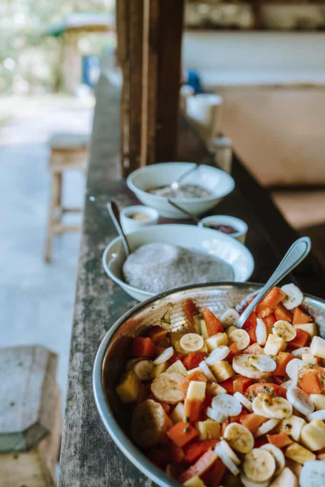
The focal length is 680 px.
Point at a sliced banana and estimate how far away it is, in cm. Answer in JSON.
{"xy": [149, 423], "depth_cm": 69.6}
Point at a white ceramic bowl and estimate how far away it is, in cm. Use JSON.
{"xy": [181, 240], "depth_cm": 100.0}
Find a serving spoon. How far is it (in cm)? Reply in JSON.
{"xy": [280, 272], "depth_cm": 78.3}
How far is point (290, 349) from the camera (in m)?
0.792
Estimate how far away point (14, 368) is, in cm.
111.3
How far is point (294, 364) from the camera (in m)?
0.755
